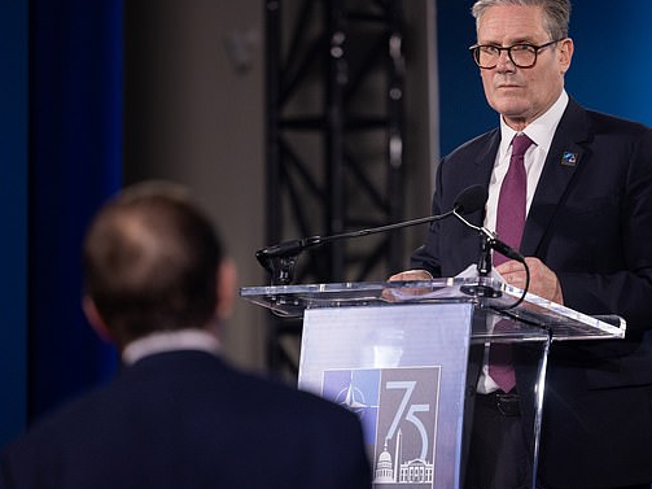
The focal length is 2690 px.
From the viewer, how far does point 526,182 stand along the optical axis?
17.7ft

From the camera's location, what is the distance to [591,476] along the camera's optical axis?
16.0ft

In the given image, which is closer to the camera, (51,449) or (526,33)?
(51,449)

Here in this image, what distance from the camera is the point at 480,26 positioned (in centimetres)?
574

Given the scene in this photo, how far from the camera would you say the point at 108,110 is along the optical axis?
1133 cm

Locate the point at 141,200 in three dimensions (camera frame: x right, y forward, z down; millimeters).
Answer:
(-189, 2766, -45)

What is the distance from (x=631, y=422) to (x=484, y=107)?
5719 millimetres

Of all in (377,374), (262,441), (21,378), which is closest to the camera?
(262,441)

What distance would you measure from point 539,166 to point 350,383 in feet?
3.53

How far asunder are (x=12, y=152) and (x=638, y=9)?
247 cm

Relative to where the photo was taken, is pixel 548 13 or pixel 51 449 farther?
pixel 548 13

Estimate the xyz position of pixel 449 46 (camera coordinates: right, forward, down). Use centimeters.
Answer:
(51, 1105, -82)

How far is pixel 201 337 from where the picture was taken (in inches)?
111

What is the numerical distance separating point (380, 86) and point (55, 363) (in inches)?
118

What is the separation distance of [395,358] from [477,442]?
19cm

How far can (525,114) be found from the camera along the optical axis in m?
5.58

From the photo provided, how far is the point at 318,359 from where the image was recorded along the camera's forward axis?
4.62 m

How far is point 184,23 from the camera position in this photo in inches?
527

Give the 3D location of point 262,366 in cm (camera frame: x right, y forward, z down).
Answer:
(-31, 1308, 59)

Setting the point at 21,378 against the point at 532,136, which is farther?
the point at 21,378

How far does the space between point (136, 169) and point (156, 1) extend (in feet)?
2.75

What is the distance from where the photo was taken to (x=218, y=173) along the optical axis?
526 inches

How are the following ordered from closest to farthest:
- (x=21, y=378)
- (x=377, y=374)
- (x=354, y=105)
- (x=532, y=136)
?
(x=377, y=374) < (x=532, y=136) < (x=21, y=378) < (x=354, y=105)
